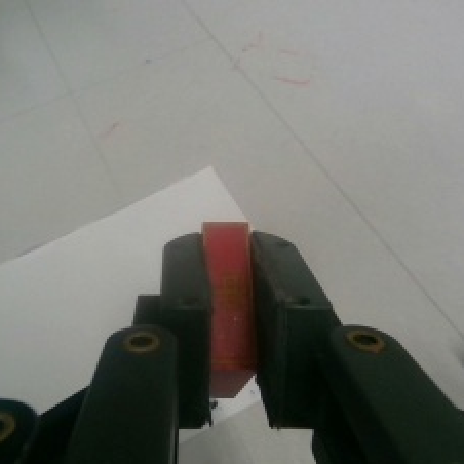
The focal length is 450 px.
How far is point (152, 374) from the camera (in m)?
0.064
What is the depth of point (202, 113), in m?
0.238
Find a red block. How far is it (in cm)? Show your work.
Position in the image: (224, 235)
Endpoints: (225, 223), (235, 395)
Apparent span = √((235 − 225)² + (395 − 223)²) = 172 px
Actual span ≈ 4.1 cm
Distance = focal length × actual span ÷ apparent span = 450 × 4.1 ÷ 172 = 10.7 cm
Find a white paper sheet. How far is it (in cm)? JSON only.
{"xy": [15, 327], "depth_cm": 18.8}
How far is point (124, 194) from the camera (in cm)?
21.7
